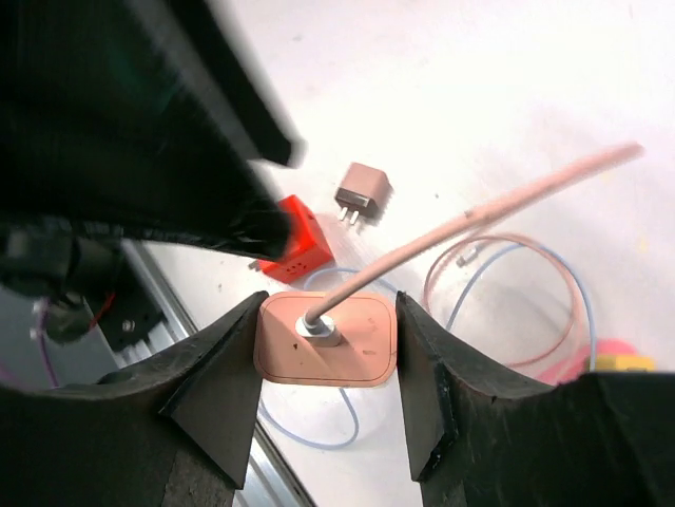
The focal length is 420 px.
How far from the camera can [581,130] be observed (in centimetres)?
39.6

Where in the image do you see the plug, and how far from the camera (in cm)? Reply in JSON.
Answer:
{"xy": [354, 341], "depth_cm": 11.9}

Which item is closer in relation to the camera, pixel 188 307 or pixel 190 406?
pixel 190 406

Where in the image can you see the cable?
[476, 216]

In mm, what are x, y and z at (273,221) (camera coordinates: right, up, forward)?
(-21, 9, 122)

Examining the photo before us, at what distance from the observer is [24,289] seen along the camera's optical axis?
15.22 inches

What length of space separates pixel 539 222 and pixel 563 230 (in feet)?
0.072

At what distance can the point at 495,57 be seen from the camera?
438 mm

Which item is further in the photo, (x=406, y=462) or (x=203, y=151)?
(x=406, y=462)

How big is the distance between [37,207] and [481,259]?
356mm

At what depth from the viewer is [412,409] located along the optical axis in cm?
10.4

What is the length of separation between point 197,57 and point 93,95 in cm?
9.6

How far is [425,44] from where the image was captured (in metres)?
0.465

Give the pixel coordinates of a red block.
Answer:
[297,242]

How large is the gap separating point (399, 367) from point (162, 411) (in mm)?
80

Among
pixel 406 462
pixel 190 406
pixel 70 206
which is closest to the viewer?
pixel 190 406

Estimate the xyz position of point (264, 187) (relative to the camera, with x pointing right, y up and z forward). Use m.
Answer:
(-0.023, 0.018, 0.118)

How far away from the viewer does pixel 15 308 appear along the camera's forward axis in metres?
0.525

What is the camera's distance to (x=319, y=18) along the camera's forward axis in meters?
0.514

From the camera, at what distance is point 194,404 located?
0.251 ft
